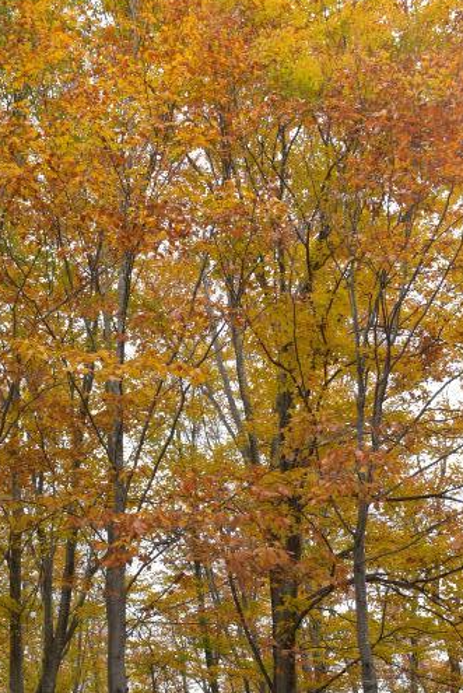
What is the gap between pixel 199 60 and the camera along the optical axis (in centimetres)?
899

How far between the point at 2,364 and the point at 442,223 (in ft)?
16.8

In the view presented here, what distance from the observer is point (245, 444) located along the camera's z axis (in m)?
10.7

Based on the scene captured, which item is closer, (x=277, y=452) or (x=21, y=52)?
(x=21, y=52)

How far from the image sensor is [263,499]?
770cm

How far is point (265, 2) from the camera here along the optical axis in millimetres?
9848

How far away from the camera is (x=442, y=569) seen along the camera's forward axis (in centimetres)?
1034

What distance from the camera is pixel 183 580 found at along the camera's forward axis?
9.80m

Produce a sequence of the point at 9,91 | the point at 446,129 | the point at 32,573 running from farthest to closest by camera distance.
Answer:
the point at 32,573 → the point at 9,91 → the point at 446,129

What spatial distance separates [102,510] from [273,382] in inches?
125

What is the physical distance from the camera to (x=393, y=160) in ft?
27.7

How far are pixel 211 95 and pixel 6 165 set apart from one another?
7.64 feet

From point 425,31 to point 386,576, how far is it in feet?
20.0

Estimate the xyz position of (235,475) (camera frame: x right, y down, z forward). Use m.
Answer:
(0.04, 1.20, 8.21)

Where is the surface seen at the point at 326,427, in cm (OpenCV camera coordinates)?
(86, 74, 812)

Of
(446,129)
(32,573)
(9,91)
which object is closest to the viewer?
(446,129)

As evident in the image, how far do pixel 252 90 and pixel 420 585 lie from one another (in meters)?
5.72

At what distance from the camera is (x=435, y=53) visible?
29.4 feet

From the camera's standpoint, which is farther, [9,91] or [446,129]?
[9,91]

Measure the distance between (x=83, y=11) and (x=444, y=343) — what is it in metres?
5.46

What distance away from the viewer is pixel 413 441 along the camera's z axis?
893 cm

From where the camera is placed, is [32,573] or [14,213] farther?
[32,573]

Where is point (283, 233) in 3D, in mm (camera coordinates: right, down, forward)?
(509, -1120, 8959)
